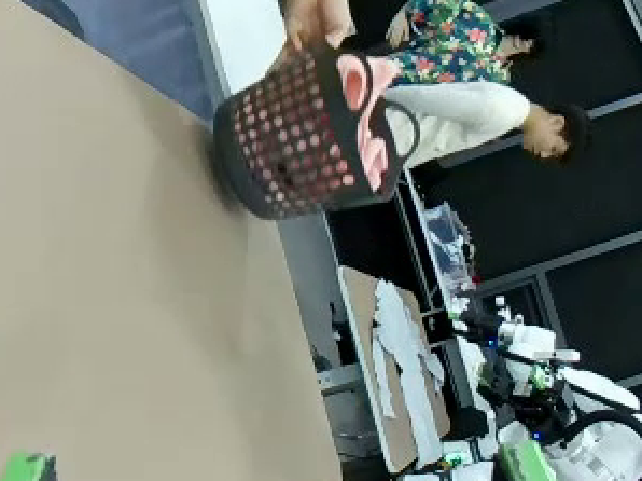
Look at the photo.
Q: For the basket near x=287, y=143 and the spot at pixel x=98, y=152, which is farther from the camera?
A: basket near x=287, y=143
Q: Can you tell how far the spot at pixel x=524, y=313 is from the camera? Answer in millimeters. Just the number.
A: 4639
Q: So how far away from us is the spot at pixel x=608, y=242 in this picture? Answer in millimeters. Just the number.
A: 4526
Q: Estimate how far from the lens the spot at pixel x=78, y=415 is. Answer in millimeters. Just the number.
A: 630
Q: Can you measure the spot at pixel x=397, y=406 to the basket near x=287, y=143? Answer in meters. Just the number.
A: 1.406
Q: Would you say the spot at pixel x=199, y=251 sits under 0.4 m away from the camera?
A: no
